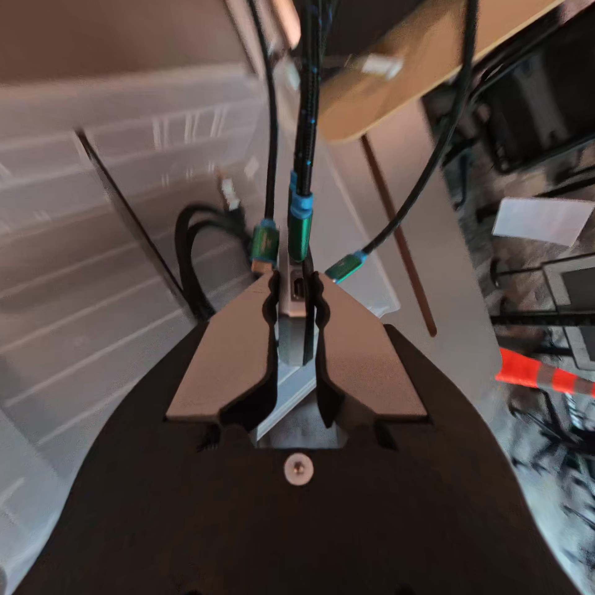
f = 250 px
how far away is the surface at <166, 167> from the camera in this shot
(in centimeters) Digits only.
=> 21.6
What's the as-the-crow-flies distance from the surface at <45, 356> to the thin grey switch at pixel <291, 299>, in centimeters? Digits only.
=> 19.9
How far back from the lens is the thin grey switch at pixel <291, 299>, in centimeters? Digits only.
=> 11.5
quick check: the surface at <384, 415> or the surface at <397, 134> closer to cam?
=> surface at <384, 415>
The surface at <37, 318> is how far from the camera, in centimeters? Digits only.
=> 18.4
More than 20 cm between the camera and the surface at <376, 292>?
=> yep
